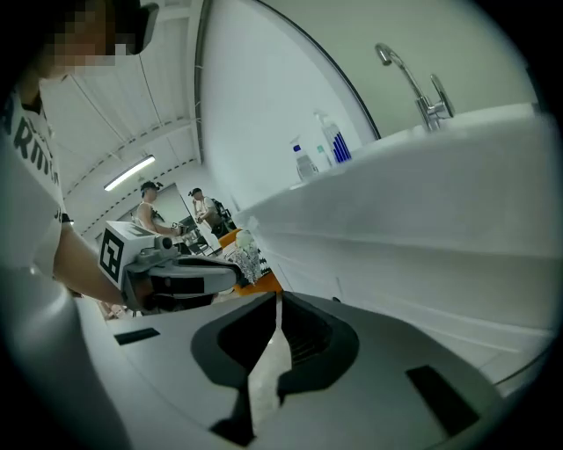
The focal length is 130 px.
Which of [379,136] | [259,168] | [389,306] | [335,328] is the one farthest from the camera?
[259,168]

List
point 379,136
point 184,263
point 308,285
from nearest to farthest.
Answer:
point 184,263, point 308,285, point 379,136

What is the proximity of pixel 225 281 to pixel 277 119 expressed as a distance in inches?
34.74

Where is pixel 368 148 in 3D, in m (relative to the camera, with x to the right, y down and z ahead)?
(0.327, -0.291, 0.393)

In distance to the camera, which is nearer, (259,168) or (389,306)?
(389,306)

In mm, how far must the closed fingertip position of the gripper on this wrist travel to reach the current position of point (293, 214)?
72

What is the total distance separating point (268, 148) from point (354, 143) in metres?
0.633

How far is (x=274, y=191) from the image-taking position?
1.122 m

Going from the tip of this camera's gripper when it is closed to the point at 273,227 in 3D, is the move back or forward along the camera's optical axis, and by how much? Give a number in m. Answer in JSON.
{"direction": "forward", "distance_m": 0.083}

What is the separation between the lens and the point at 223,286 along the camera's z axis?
0.139 metres

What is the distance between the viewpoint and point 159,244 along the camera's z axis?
15.7 cm

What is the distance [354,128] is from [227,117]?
51.78 inches

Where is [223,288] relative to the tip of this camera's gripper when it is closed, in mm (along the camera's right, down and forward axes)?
(-58, 18, 32)

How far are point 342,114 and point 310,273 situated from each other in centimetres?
58.8

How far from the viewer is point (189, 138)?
7.688 ft

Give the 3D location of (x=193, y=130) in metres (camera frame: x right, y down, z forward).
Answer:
(-1.683, -1.911, 2.011)

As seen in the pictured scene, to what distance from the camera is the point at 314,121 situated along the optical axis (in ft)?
1.669

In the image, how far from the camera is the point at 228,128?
1201 millimetres

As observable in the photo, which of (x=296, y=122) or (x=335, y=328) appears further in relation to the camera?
(x=296, y=122)

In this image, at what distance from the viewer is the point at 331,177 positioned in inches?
2.90

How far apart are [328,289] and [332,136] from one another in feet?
1.597

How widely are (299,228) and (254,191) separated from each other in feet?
4.594

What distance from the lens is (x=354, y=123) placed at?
1.323ft

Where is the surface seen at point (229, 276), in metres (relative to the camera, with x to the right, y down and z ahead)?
(-0.058, 0.057, 0.143)

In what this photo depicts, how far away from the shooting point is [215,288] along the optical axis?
0.134 metres

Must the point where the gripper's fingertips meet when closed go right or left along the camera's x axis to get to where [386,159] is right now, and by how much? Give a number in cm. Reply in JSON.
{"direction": "right", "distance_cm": 5.4}

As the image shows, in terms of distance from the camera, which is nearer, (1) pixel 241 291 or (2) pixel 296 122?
(2) pixel 296 122
